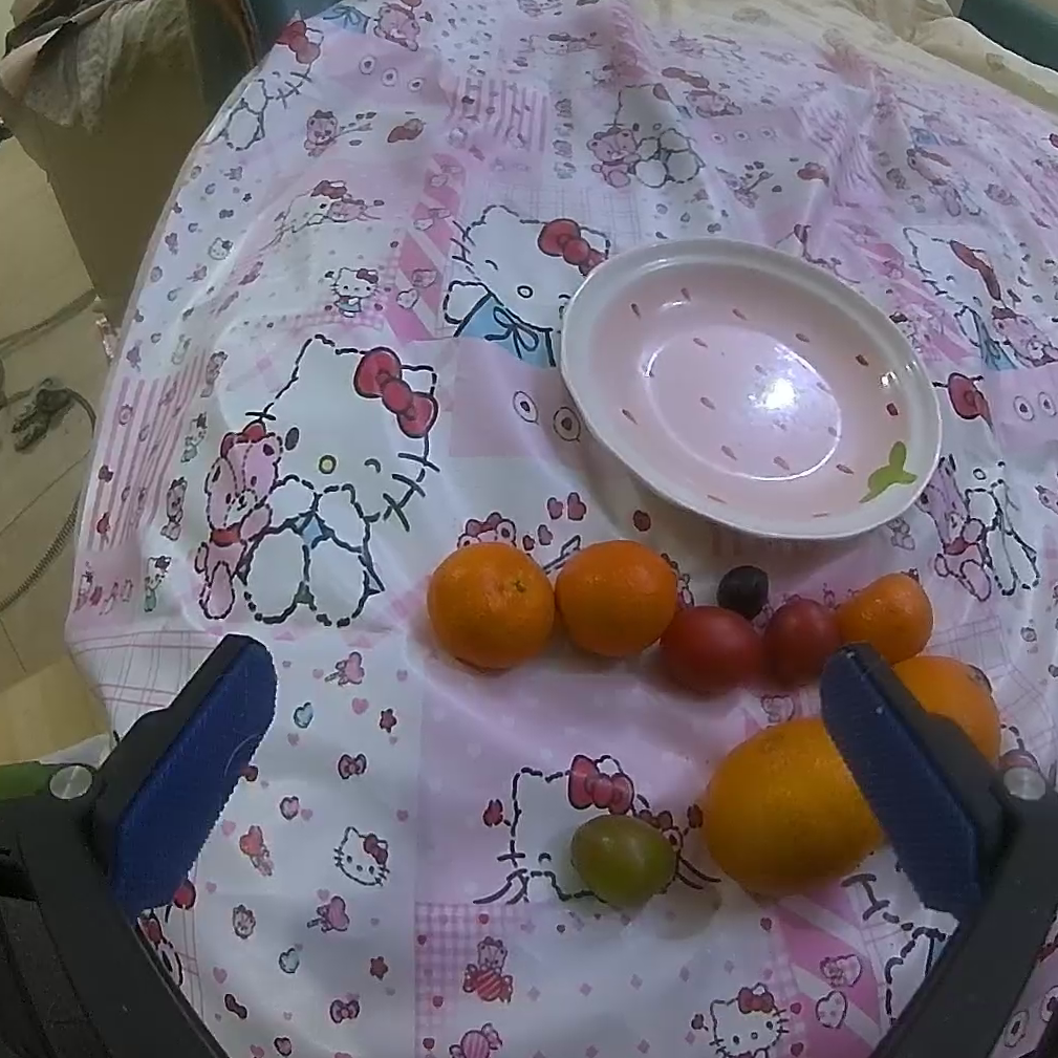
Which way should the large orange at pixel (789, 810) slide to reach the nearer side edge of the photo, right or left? Right
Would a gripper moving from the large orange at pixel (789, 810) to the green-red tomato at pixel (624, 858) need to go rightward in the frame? No
